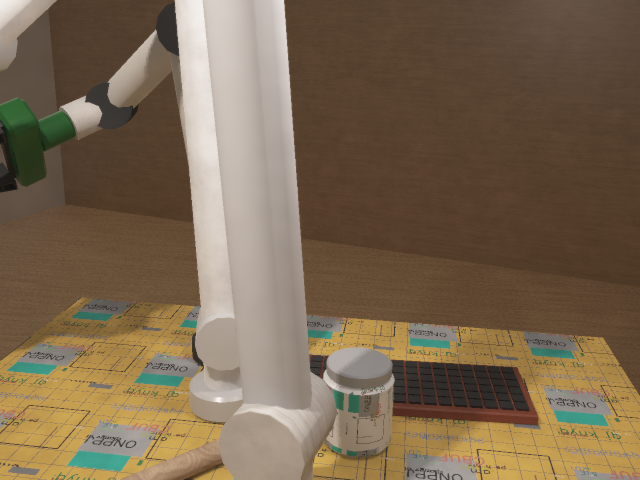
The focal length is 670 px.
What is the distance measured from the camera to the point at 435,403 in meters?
0.84

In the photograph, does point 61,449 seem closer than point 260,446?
No

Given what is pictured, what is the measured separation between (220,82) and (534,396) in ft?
2.06

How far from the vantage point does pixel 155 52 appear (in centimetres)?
85.6

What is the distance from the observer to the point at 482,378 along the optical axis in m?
0.91

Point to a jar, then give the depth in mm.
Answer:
(360, 401), 728 mm

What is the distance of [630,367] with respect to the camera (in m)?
2.58

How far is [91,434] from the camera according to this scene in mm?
786

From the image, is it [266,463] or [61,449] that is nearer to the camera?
[266,463]

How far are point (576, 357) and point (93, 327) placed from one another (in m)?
0.75

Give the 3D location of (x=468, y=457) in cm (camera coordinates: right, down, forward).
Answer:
(16.9, 24.7, 76.2)

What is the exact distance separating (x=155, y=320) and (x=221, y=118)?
0.66 metres

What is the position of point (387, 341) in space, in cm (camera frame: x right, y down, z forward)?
(10.5, 15.8, 104.7)

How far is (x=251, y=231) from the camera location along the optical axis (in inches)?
20.53

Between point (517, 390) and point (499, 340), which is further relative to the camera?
point (499, 340)

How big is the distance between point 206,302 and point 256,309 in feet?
0.87

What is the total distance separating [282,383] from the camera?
0.56m

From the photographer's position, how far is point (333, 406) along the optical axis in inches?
24.34
